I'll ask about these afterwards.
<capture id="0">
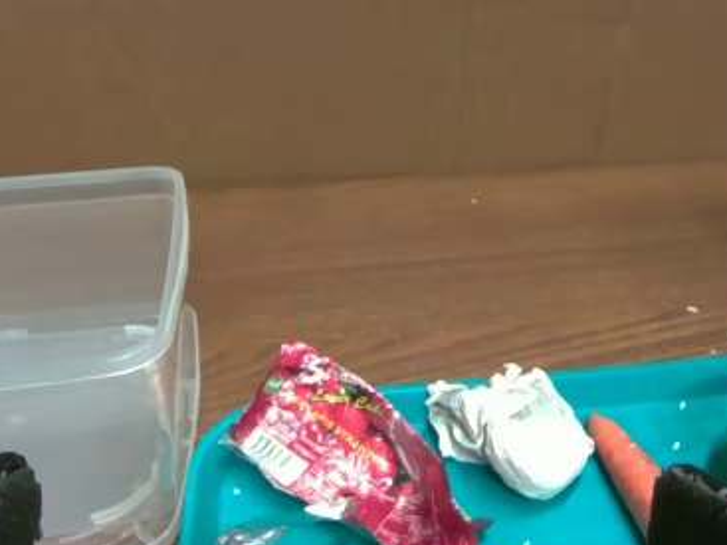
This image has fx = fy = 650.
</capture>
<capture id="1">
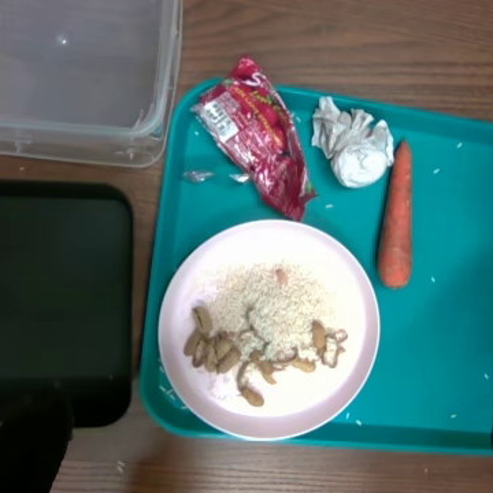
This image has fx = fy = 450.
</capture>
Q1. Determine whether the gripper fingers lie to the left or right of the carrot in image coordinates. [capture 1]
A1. left

